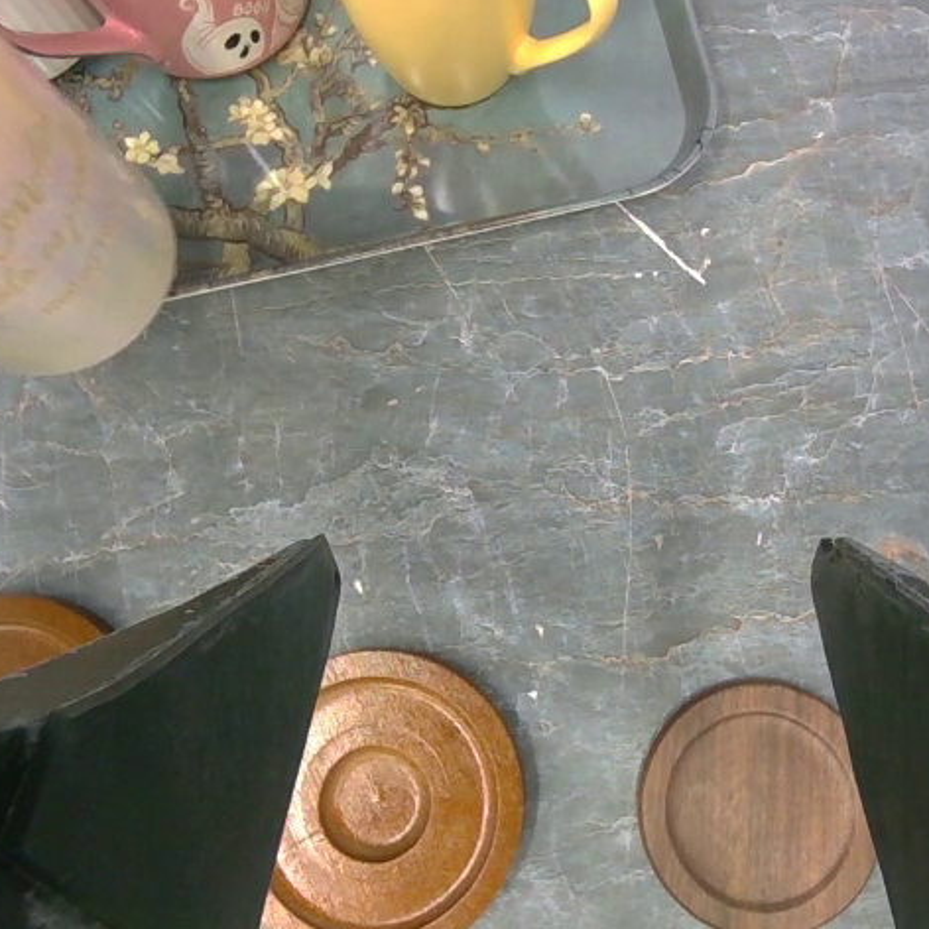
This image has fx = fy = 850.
Relative to the pink mug, which way is the yellow cup in the photo: right or left?
Answer: Right.
Tell me: does a rightward step of the gripper take it away from the orange-brown coaster at (402, 829)? True or false?
Answer: True.
Would the fingertips end up short of the yellow cup if the gripper moved forward exactly 0.4 m? True or false?
Answer: False.
